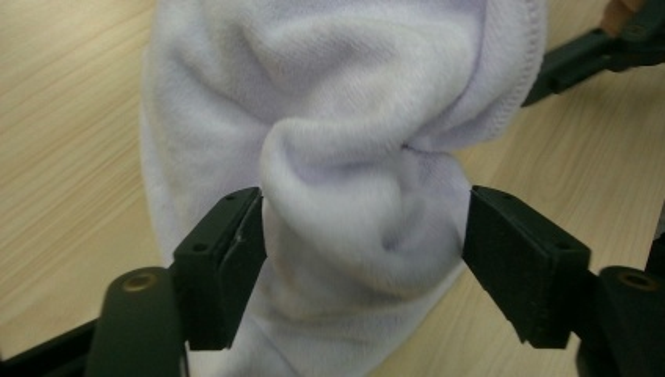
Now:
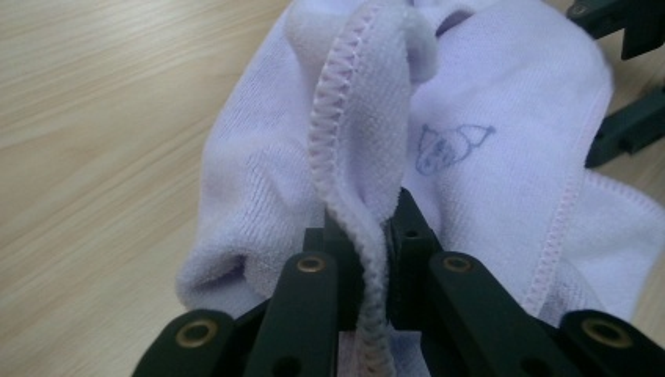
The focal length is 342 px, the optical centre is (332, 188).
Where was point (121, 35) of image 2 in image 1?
[59, 192]
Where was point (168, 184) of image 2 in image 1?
hidden
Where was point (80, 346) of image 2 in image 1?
out of view
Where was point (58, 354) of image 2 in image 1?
out of view
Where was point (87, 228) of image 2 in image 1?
out of view
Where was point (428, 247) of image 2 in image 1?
on the gripper
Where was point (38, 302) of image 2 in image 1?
out of view
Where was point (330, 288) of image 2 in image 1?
on the gripper
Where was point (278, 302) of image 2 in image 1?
on the gripper
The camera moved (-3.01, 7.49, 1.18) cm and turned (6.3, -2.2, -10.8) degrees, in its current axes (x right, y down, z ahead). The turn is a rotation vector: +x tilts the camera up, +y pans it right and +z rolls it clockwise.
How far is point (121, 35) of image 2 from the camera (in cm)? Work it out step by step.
Match in image 1: (59, 192)
Lens distortion: small
Without the rotation = (59, 192) rotated by (-6.3, 2.2, 10.8) degrees = (80, 180)
Disparity in y = 180 − 35 = 145 px
Pixels from centre = 180 − 188 = -8 px
Depth = (focal length × move down − pixels from centre × move ahead) / disparity = (342 × 7.49 − (-8) × 1.18) / 145 = (2561.58 − (-9.44)) / 145 = 2571.02 / 145 = 17.7 cm
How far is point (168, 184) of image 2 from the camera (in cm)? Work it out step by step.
Match in image 1: hidden, so can't triangulate
Estimated depth ≈ 14.4 cm
